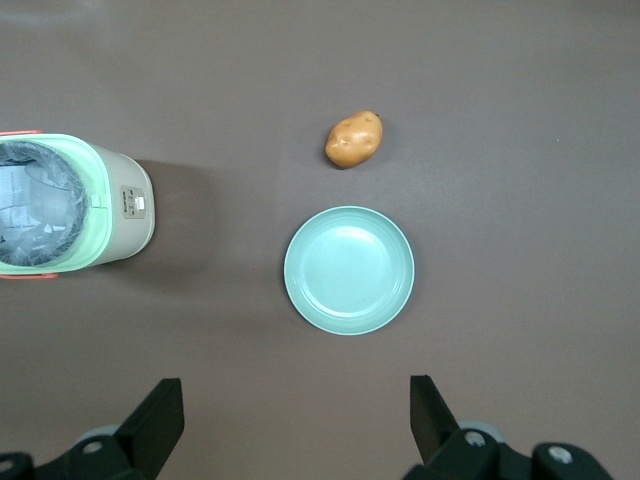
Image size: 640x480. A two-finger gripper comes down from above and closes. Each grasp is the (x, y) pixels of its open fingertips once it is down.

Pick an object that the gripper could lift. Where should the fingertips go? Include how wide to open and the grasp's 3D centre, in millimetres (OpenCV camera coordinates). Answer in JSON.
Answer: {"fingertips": [[341, 116], [367, 167]], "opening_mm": 86, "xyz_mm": [45, -148, 577]}

